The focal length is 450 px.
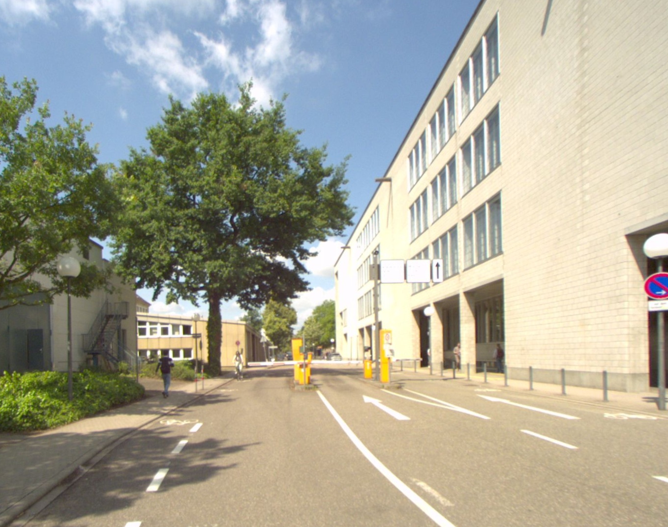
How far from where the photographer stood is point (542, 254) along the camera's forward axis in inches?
794

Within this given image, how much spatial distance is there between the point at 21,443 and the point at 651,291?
1383cm

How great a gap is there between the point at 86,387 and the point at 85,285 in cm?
311

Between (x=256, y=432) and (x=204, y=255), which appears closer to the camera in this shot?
(x=256, y=432)

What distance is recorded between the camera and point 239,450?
23.0 feet

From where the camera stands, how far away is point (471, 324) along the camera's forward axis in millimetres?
27459

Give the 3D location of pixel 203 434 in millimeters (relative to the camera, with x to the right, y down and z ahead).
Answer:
(-2665, 3448, 8374)

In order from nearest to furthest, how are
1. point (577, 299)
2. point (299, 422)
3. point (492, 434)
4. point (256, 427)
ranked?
point (492, 434) → point (256, 427) → point (299, 422) → point (577, 299)

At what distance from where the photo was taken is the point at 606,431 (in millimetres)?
9337

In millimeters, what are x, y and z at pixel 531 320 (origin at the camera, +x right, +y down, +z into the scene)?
(8037, 2583, 20526)

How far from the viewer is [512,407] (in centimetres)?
1282

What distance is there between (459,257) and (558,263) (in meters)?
9.70

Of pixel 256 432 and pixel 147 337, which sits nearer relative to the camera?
pixel 256 432

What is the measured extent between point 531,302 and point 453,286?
8982mm

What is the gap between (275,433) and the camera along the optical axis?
340 inches

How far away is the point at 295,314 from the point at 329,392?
4355 centimetres

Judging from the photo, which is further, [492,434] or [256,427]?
[256,427]

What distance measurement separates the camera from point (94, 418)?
9878 mm

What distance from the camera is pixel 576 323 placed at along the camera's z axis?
692 inches

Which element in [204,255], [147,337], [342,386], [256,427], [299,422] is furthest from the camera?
[147,337]

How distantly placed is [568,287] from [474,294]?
9582 mm

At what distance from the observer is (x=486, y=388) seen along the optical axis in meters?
18.7

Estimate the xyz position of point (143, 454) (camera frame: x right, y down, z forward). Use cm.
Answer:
(-320, 315, 666)
